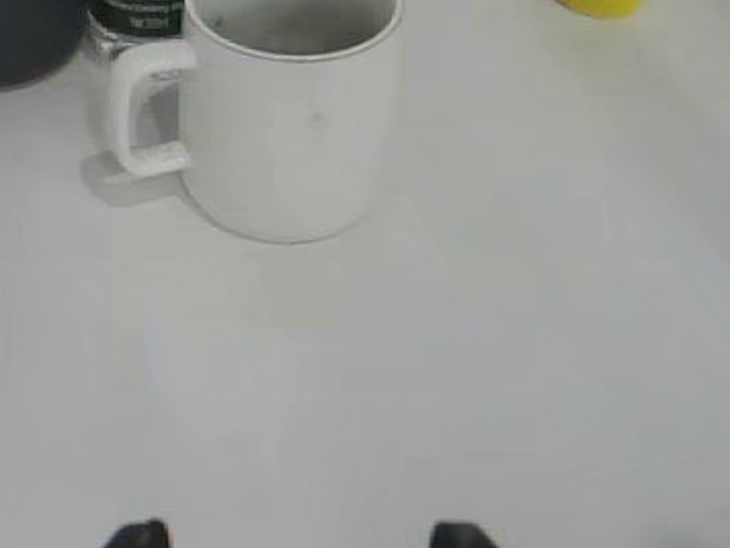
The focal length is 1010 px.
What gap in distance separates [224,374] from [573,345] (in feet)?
0.427

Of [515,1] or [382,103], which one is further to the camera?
[515,1]

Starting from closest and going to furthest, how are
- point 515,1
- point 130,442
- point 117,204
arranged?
point 130,442 < point 117,204 < point 515,1

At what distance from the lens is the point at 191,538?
0.310 meters

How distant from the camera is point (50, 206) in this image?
41.0 cm

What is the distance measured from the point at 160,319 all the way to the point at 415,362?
0.096 metres

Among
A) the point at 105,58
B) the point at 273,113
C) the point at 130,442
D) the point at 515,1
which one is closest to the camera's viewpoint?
the point at 130,442

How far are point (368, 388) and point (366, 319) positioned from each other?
0.109ft

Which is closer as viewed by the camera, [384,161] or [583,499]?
[583,499]

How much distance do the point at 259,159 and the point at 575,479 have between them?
0.529ft

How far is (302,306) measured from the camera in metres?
0.384

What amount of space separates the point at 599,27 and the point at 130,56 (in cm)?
27.2

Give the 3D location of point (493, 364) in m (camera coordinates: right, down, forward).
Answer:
(0.047, 0.033, 0.373)

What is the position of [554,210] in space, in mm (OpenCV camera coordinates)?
(79, -26, 436)

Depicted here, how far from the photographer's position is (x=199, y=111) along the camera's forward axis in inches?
14.99

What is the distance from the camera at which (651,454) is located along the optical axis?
1.154 feet

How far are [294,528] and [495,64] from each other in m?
0.279

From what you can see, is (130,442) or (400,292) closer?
(130,442)

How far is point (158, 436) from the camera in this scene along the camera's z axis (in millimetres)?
336

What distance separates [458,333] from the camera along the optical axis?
38.2 centimetres

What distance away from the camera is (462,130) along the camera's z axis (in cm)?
47.0

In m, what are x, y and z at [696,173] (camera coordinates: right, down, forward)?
(0.144, -0.043, 0.462)

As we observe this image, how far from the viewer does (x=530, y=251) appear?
418mm
